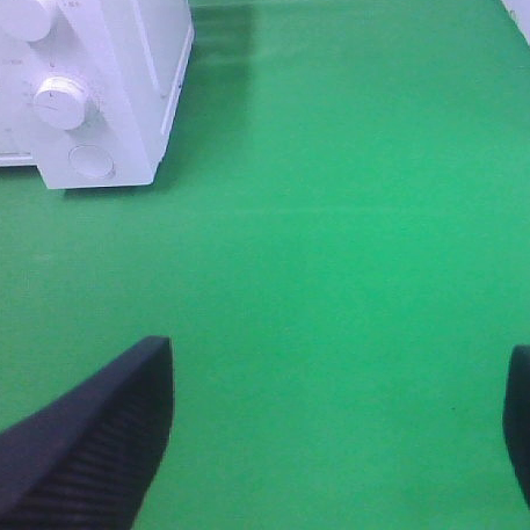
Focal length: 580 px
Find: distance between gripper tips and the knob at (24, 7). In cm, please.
38.7
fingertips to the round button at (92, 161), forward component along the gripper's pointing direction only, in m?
0.389
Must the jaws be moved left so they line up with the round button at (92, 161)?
Yes.
